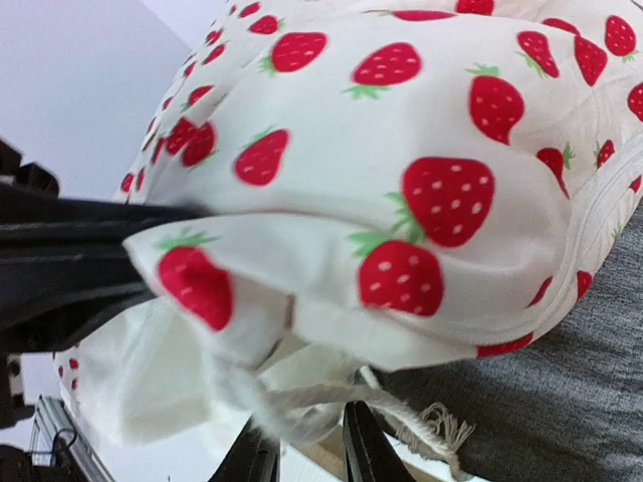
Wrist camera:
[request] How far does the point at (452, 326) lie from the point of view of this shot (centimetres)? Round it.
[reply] ~6 centimetres.
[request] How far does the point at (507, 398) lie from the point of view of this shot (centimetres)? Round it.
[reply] ~13 centimetres.
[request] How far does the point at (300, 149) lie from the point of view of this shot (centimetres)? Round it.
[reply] ~7 centimetres.
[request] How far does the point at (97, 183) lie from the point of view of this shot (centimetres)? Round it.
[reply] ~53 centimetres.
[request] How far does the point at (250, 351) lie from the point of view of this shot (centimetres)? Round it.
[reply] ~6 centimetres.
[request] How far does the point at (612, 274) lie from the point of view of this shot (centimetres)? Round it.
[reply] ~12 centimetres.
